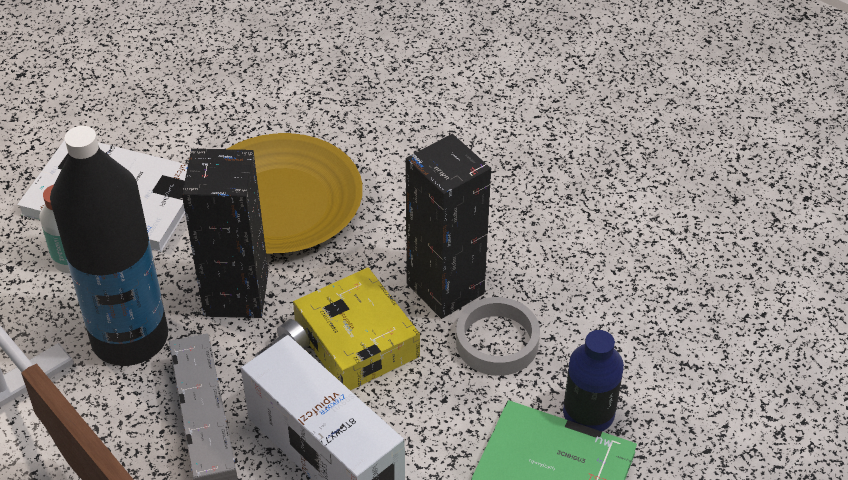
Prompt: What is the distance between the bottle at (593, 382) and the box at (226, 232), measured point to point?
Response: approximately 1.4 ft

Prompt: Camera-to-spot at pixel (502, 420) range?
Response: approximately 4.9 ft

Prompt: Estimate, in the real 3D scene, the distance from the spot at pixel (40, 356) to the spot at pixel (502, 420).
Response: approximately 1.7 ft

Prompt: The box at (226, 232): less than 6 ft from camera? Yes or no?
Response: yes

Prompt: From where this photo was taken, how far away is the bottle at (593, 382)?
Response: approximately 4.7 ft

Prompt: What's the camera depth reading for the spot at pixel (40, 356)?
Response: approximately 5.1 ft

